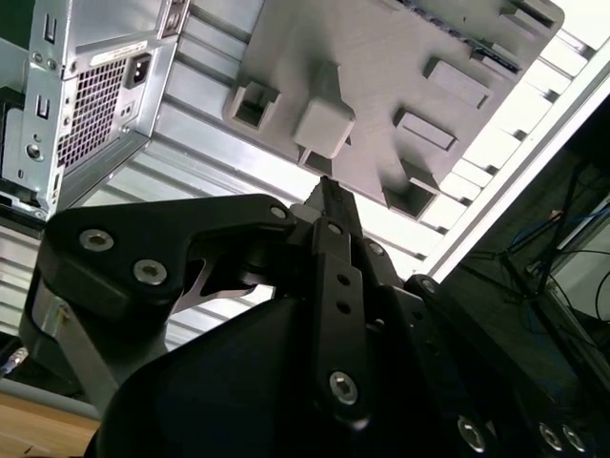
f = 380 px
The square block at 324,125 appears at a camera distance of 20.5 cm.
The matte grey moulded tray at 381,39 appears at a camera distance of 30.6 cm.
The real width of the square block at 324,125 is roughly 2.6 cm.
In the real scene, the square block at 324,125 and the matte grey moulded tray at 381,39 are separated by 15.0 cm, point to point.
